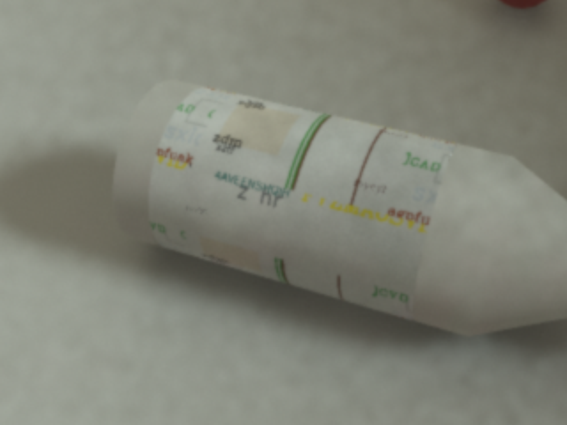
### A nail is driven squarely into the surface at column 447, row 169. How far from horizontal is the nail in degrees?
85 degrees.

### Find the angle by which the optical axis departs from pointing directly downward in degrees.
47 degrees.

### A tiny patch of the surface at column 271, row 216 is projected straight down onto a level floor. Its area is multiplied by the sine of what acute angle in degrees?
28 degrees.

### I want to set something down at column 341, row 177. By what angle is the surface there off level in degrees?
29 degrees.

